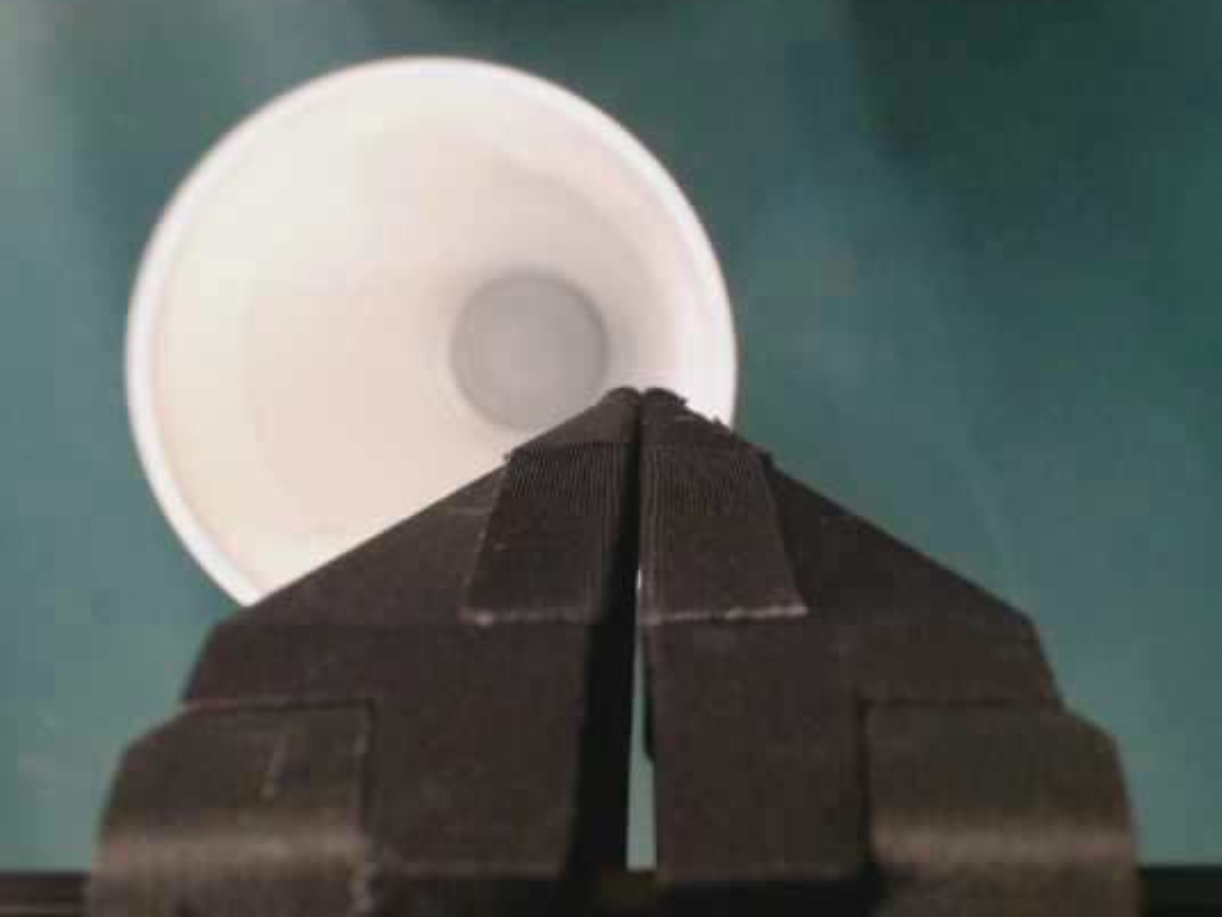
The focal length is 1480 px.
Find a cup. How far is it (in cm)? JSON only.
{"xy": [429, 311], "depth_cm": 26.0}
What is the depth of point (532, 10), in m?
0.267
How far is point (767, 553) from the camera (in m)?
0.102
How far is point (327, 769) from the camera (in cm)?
7.9
